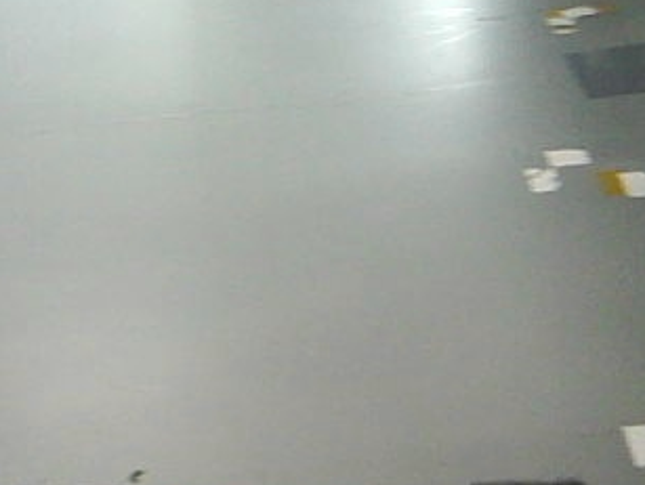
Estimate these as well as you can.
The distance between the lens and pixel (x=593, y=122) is 184 centimeters.
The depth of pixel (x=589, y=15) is 213 centimeters.
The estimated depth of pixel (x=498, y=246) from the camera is 161 centimeters.
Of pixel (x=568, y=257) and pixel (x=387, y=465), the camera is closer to pixel (x=387, y=465).
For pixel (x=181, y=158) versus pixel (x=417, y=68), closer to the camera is pixel (x=181, y=158).
